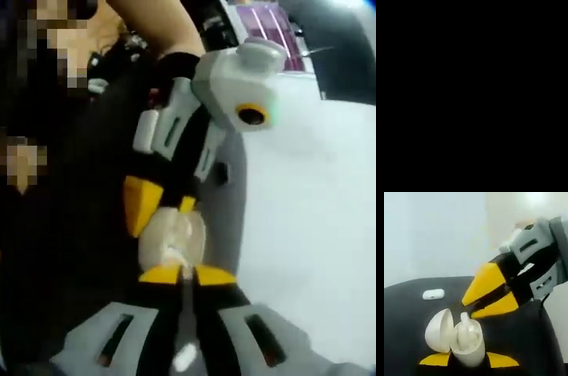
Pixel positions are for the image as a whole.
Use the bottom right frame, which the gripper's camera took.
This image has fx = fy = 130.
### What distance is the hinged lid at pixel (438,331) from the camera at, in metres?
0.096 metres.

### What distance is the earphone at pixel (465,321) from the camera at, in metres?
0.109 metres.

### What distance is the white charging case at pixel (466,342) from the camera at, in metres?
0.098 metres.

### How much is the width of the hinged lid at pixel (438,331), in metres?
0.022 metres.

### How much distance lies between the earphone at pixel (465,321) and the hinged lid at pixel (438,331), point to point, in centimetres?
2.5 centimetres.

